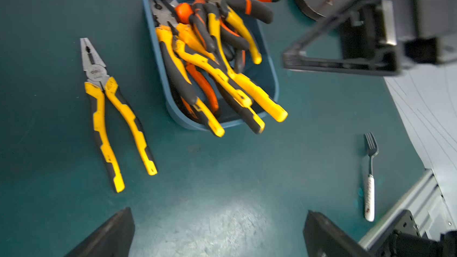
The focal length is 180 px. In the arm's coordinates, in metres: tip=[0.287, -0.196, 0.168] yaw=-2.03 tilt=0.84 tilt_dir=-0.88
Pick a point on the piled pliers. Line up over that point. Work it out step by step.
Piled pliers: pixel (209, 54)
Where the gripper would land: (168, 194)
Error right in the picture ≈ 0.027 m
Error up in the picture ≈ 0.155 m
Picture right, in the arm's axes = (cos(yaw), sin(yaw)) = (cos(-2.03), sin(-2.03)) = (-0.443, -0.896)
Picture up, in the arm's axes = (-sin(yaw), cos(yaw)) = (0.896, -0.443)
Move = error right · picture right + error up · picture up = 0.027 · (-0.443, -0.896) + 0.155 · (0.896, -0.443) = (0.127, -0.093) m
Goal = tip + move = (0.287, -0.196) + (0.127, -0.093) = (0.414, -0.289) m
Distance to move = √(0.127² + (-0.093)²) = 0.157 m
Lined up before moving (within 0.02 m)? 0.157 ≥ 0.02, so no
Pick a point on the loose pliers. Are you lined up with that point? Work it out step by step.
Loose pliers: pixel (96, 73)
Where the gripper would land: (168, 194)
Error right in the picture ≈ -0.096 m
Error up in the picture ≈ 0.132 m
Picture right, in the arm's axes = (cos(yaw), sin(yaw)) = (cos(-2.03), sin(-2.03)) = (-0.443, -0.896)
Picture up, in the arm's axes = (-sin(yaw), cos(yaw)) = (0.896, -0.443)
Move = error right · picture right + error up · picture up = -0.096 · (-0.443, -0.896) + 0.132 · (0.896, -0.443) = (0.161, 0.028) m
Goal = tip + move = (0.287, -0.196) + (0.161, 0.028) = (0.448, -0.168) m
Distance to move = √(0.161² + 0.028²) = 0.163 m
Lined up (within 0.02 m)? 0.163 ≥ 0.02, so no
